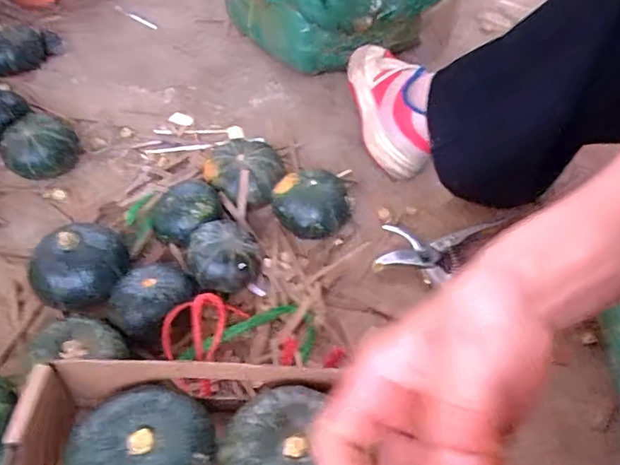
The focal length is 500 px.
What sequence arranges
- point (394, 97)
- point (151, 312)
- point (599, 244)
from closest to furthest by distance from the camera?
point (599, 244), point (151, 312), point (394, 97)

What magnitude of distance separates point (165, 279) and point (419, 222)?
0.297 metres

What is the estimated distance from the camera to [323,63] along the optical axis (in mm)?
736

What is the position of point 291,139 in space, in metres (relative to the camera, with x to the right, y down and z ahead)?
(-0.024, -0.123, 0.660)

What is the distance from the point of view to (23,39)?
740mm

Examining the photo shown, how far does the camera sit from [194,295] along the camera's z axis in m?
0.463

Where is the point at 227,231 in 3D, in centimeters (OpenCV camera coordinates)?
(-8.2, -0.1, 49.7)

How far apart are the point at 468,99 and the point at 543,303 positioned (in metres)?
0.349

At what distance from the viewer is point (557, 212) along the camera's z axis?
25.3cm

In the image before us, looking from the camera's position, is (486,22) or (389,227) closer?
(389,227)

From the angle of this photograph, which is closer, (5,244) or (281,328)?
(281,328)

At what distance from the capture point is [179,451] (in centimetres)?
30.7

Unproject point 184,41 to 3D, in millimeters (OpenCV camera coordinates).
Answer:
(-208, -317, 832)

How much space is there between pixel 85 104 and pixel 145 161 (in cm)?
14.8

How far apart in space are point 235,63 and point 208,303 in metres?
0.462

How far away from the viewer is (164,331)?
445 mm

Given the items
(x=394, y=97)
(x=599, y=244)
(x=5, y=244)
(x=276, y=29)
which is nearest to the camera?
(x=599, y=244)

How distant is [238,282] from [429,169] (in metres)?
0.292

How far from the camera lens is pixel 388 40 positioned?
0.759 meters

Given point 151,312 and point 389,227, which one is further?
point 389,227

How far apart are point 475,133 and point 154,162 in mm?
393

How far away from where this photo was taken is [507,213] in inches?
23.48

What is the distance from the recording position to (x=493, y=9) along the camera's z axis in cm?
92.1
